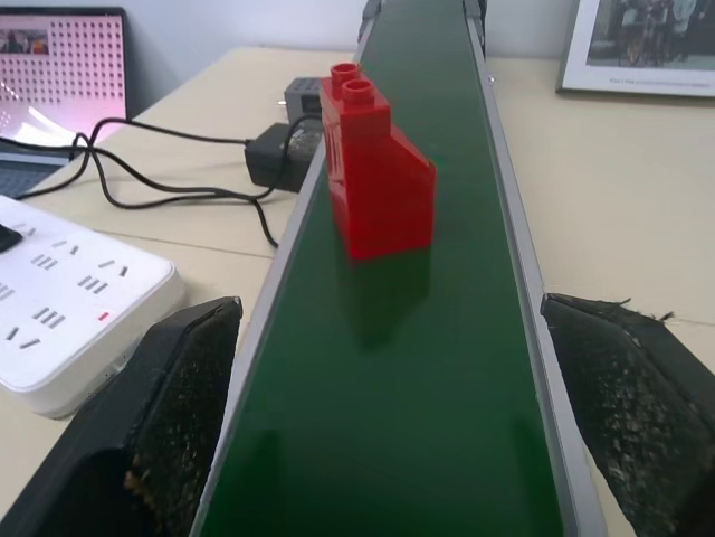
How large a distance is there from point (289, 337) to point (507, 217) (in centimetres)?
10.2

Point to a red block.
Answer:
[373,169]

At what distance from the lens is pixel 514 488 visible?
0.334 feet

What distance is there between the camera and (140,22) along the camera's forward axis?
0.722 m

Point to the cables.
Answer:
(188, 189)

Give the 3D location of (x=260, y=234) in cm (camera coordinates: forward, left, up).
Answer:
(31.4, 6.9, 2.5)

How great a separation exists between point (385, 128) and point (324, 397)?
83 millimetres

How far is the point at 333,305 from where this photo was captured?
15.2cm

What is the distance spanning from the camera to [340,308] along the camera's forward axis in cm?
15.1

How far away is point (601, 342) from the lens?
77 mm

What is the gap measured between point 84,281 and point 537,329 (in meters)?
0.237

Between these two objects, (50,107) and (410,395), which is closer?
(410,395)

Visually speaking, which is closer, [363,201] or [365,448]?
[365,448]

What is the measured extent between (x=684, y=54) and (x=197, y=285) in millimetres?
478

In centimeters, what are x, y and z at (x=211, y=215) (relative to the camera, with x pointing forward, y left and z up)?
(33.7, 11.1, 4.2)

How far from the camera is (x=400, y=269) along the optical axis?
163 mm

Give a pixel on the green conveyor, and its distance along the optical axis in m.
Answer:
(402, 369), 0.129 m

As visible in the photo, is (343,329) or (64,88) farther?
(64,88)

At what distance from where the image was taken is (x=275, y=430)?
11.7cm

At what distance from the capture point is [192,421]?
71 mm
